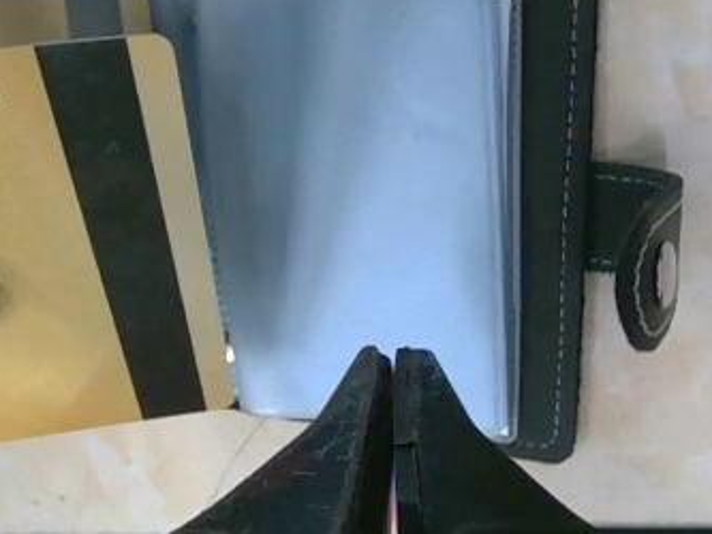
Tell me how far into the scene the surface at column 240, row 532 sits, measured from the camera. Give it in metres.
0.076 metres.

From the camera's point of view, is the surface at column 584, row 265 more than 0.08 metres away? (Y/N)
Y.

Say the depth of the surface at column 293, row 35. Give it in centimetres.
That's 17.7 centimetres.

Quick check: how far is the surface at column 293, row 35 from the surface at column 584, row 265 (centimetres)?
roughly 7.1 centimetres

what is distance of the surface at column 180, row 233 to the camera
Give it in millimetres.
Looks like 160 millimetres.

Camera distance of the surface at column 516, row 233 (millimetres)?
Somewhere near 174 millimetres.

